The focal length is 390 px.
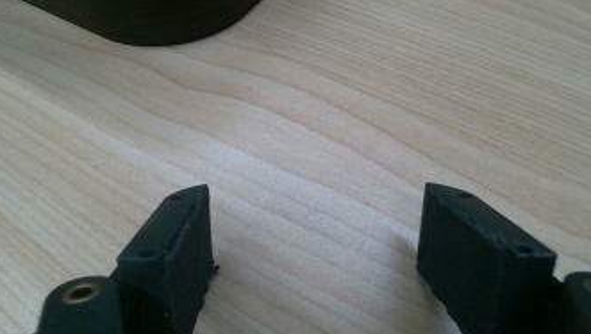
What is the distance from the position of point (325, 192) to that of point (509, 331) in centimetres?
6.4

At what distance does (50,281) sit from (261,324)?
0.194 ft

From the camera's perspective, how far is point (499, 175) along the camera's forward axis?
12.5cm

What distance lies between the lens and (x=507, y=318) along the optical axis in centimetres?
6.6

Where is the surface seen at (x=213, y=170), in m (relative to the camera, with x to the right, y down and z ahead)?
(-0.026, 0.001, 0.123)

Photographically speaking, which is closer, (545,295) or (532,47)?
(545,295)

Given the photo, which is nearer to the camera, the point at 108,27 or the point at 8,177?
the point at 8,177

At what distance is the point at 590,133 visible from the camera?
13.6 centimetres

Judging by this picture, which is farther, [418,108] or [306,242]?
[418,108]

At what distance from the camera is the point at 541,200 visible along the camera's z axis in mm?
121

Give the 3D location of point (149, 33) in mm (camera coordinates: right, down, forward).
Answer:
(-56, -51, 148)

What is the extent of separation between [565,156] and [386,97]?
2.42 inches

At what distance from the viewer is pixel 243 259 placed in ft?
0.352

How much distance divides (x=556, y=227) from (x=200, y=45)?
0.138 meters

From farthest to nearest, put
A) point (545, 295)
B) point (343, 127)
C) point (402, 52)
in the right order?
1. point (402, 52)
2. point (343, 127)
3. point (545, 295)

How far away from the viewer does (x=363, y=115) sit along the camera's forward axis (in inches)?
5.41

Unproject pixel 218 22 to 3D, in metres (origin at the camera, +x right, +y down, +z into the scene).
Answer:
(-0.031, -0.057, 0.155)

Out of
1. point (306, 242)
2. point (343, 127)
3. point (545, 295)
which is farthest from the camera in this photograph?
point (343, 127)

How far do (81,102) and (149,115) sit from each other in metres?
0.026

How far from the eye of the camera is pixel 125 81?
144 mm

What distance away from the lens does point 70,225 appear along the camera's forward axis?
11.1cm

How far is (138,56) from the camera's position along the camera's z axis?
0.496ft

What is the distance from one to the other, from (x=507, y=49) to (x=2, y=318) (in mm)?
193
